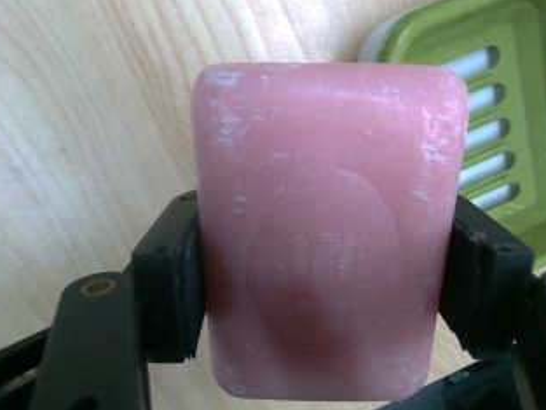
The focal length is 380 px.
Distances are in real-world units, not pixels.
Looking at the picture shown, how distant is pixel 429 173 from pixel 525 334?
36 mm

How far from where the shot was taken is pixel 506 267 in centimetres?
7.0

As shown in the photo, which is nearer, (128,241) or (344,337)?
(344,337)

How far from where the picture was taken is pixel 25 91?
0.157 m

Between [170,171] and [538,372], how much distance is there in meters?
0.150

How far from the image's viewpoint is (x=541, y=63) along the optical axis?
164 millimetres

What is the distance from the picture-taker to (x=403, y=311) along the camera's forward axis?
3.25 inches

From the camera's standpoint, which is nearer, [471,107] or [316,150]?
[316,150]

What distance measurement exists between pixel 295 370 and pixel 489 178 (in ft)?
0.501

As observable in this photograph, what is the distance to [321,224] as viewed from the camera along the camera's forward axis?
3.03 inches

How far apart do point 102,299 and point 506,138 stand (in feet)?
0.627

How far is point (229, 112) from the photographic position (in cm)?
7.2

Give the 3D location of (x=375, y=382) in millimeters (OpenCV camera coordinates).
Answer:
(25, 42, 89)

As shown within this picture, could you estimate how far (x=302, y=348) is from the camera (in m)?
0.087

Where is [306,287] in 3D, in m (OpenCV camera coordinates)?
(0.007, 0.018, 0.082)

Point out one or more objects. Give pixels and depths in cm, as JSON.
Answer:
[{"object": "slotted insert", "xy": [527, 126], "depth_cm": 17.8}]

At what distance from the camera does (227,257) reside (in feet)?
0.268

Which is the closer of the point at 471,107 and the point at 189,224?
the point at 189,224
